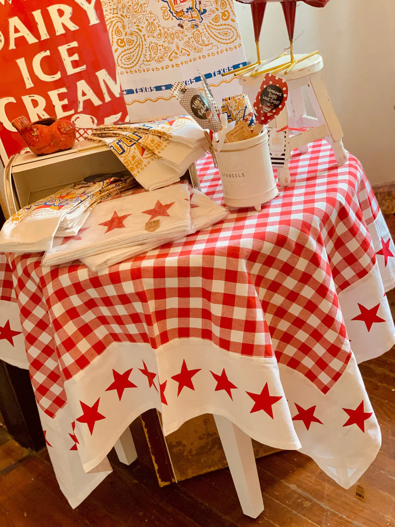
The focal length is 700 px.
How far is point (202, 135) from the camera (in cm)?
132.3
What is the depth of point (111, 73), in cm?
168.8
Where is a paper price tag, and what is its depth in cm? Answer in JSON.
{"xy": [277, 146], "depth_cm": 134.7}
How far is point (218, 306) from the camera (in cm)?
116.9
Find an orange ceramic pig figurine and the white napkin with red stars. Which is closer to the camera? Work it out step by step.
Orange ceramic pig figurine: pixel (46, 134), depth ≈ 140.5 cm
White napkin with red stars: pixel (127, 224), depth ≈ 125.3 cm
Depths: 125.3 < 140.5
Answer: white napkin with red stars
